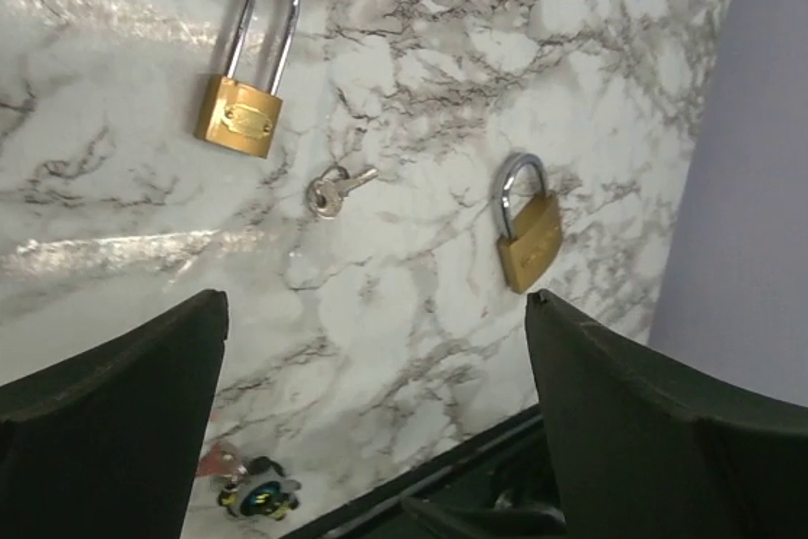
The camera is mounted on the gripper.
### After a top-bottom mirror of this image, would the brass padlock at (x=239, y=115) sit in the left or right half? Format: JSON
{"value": "left"}

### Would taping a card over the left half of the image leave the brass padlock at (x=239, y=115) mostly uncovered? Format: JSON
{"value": "no"}

